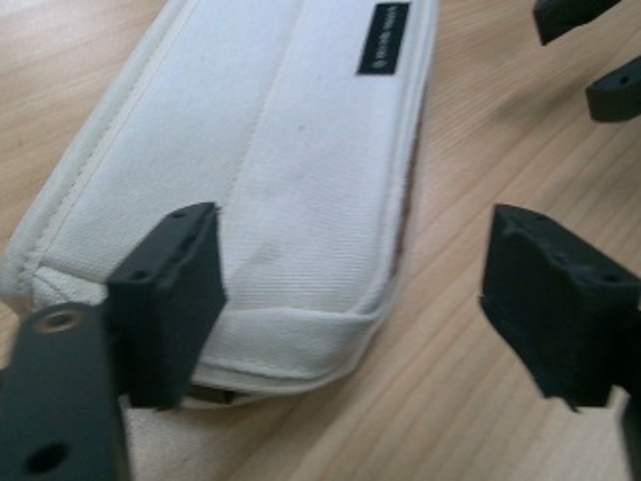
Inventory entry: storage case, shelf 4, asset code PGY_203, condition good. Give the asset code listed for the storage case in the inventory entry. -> The asset code listed for the storage case is PGY_203.
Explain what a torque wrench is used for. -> A torque wrench is used to tighten a bolt or nut to a specific torque.
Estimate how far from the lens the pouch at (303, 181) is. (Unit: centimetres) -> Somewhere near 12.5 cm.
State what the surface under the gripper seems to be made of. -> Wood or wood-look laminate
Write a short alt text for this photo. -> A robot gripper's dark fingers are open beside a white fabric case on a wood-grain tabletop.
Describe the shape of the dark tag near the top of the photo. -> It is a narrow rectangle.
